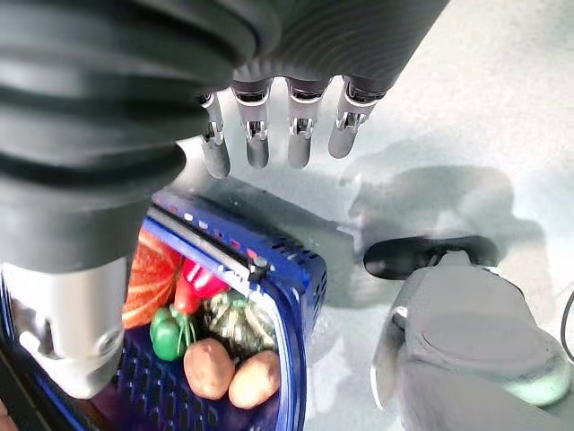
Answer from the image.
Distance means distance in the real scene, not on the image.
The straight-line distance between the spot at pixel <324, 211> and the spot at pixel <537, 308> is 16 inches.
Measured from the camera, the closer of the spot at pixel <282, 407> and the spot at pixel <500, 37> is the spot at pixel <282, 407>.
In terms of distance to the camera, between the spot at pixel <404, 388> and the spot at pixel <393, 201> the larger belongs to the spot at pixel <393, 201>.
The photo places the spot at pixel <324, 211> at a depth of 23 inches.
The Euclidean distance from the spot at pixel <282, 407> to the spot at pixel <393, 201> measures 17 inches.
The spot at pixel <537, 308> appears at a camera distance of 19 inches.
The distance from the camera to the spot at pixel <346, 243> is 23 inches.
